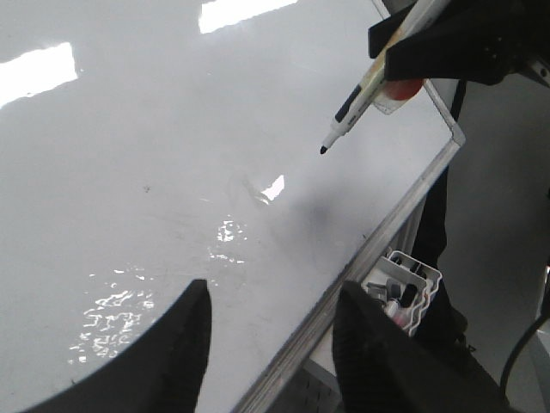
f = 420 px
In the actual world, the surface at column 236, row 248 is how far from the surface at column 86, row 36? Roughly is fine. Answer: 0.18 meters
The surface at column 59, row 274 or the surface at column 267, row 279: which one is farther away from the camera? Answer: The surface at column 267, row 279
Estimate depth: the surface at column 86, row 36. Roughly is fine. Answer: 0.29 meters
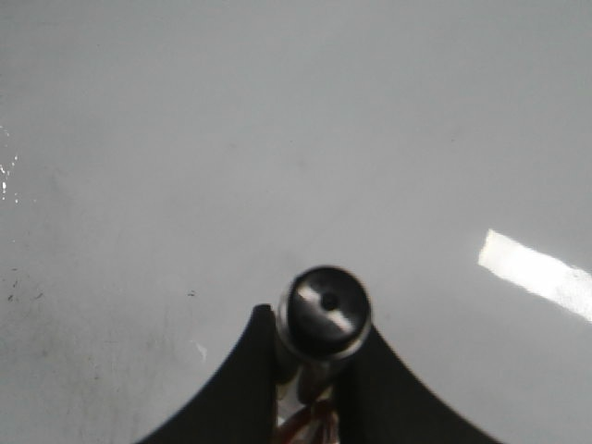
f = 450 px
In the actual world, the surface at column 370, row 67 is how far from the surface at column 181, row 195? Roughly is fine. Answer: 0.17 meters
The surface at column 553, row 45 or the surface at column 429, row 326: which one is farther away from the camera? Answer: The surface at column 553, row 45
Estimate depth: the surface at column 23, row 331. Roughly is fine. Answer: 0.31 meters
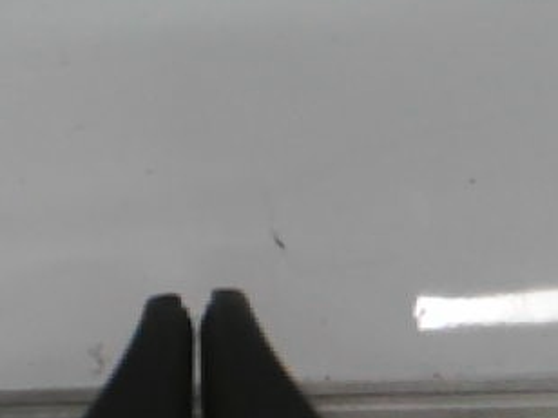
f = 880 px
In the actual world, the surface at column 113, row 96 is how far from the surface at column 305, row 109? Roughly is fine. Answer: 0.04 meters
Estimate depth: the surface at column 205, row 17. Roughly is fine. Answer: 0.17 meters
